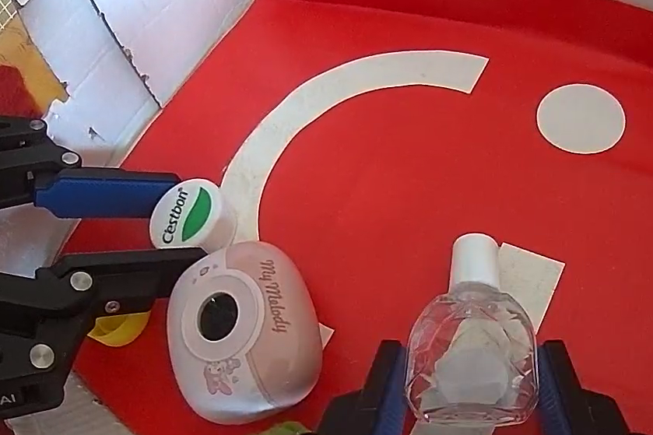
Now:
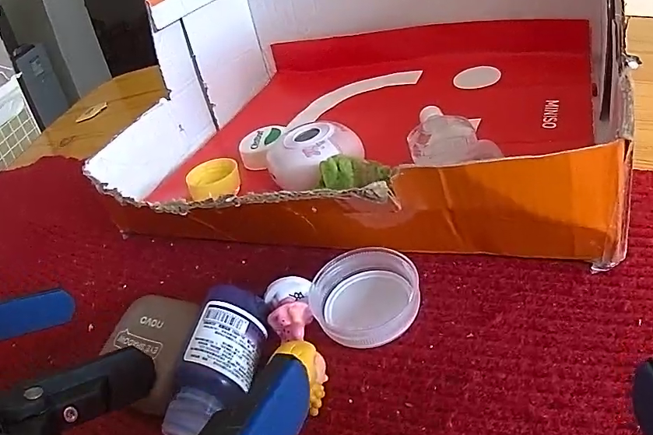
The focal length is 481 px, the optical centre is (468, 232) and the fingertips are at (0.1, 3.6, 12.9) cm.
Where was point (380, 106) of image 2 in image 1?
[394, 156]
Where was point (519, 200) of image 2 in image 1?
out of view
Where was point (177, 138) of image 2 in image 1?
[89, 148]
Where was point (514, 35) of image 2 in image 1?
out of view
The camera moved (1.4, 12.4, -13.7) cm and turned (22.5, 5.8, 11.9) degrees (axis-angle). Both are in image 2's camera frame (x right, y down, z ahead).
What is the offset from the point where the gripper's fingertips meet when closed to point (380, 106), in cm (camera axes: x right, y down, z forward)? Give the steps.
In image 1: (394, 156)
Lens distortion: small
With the camera's turn undone = (394, 156) rotated by (-22.5, -5.8, -11.9) degrees = (346, 370)
Shift in y = 370 - 106 = 264 px
Pixels from centre = 370 - 232 = 138 px
Depth = (focal length * move down - pixels from centre * move ahead) / shift = (481 * 12.4 - 138 * (-13.7)) / 264 = (5964.4 - (-1890.6)) / 264 = 7855 / 264 = 29.8 cm
Right of the camera ~ -5.6 cm
Down from the camera ~ -8.1 cm
From the fingertips = (right, down, depth) - fingertips = (-5.6, -8.1, 29.8) - (0.1, 3.6, 12.9) = (-5.7, -11.7, 16.9) cm
Would closing now pinch that exact spot? no
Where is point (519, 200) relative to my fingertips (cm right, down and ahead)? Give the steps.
In image 1: out of view, so can't triangulate
Depth by eye ~ 15.1 cm
Right of the camera = (x - centre x) * depth / focal length = (519 - 468) * 15.1 / 481 = 1.6 cm
Down from the camera = (y - centre y) * depth / focal length = (200 - 232) * 15.1 / 481 = -1.0 cm
From the fingertips = (right, down, depth) - fingertips = (1.6, -1.0, 15.1) - (0.1, 3.6, 12.9) = (1.5, -4.6, 2.2) cm
Would closing now pinch that exact spot? no
